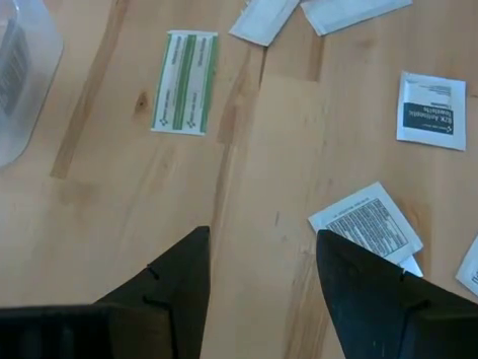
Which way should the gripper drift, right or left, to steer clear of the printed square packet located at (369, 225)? left
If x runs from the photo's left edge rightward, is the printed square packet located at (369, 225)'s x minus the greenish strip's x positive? yes
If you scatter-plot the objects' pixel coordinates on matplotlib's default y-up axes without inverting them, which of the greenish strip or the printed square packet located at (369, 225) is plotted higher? the printed square packet
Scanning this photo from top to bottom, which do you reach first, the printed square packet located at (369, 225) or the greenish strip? the greenish strip
